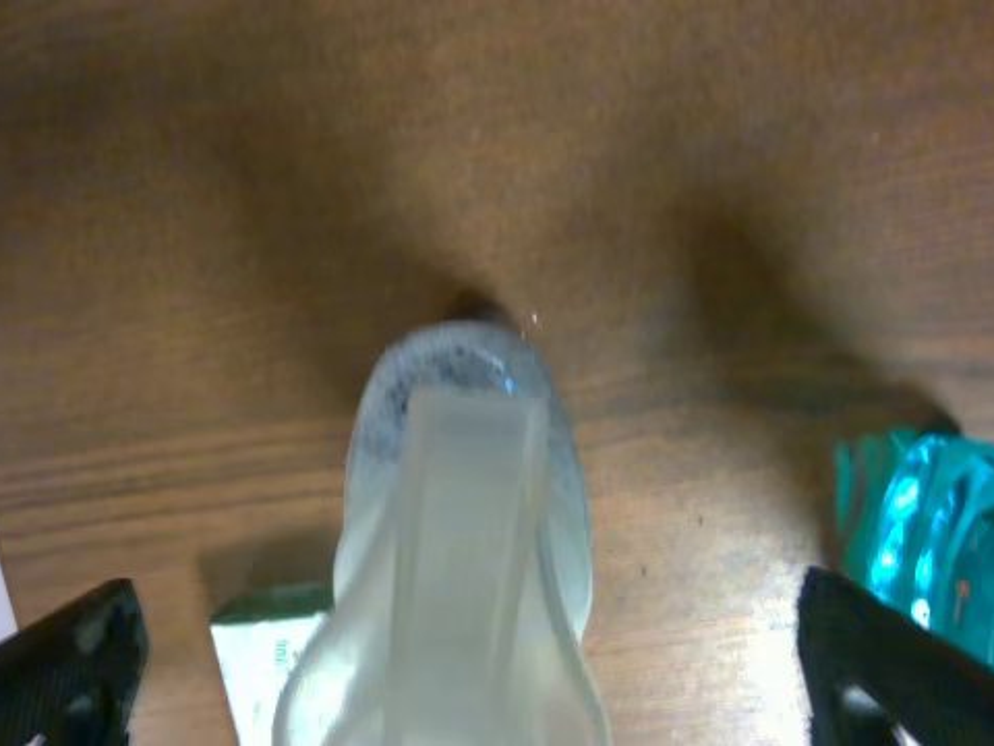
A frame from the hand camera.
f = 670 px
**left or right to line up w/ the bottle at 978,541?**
right

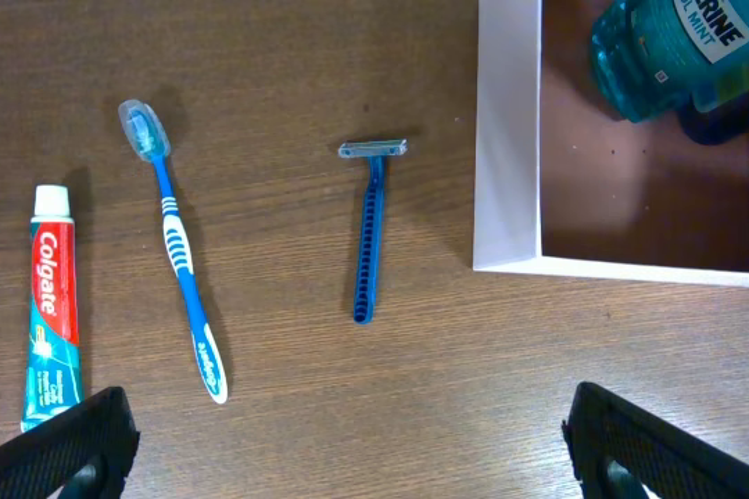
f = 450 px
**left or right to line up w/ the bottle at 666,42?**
right

